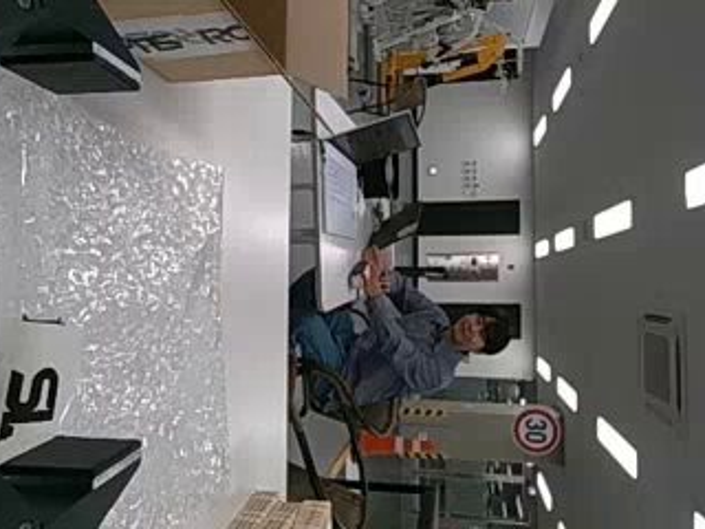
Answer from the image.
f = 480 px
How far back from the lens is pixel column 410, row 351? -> 72.7in.
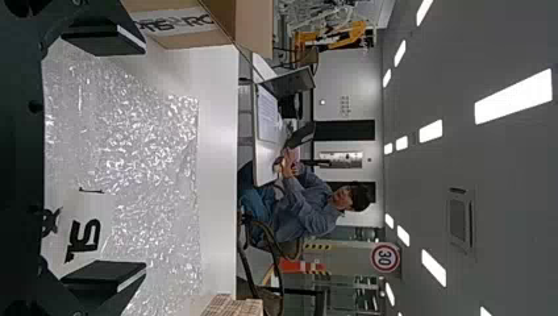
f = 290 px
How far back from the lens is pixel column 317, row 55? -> 188.1in.
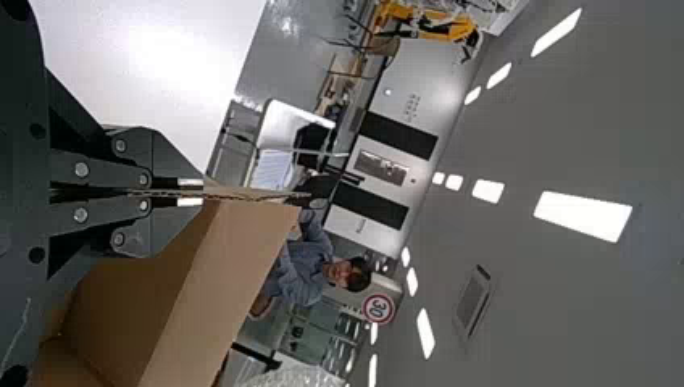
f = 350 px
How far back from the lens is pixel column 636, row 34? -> 119.9in.
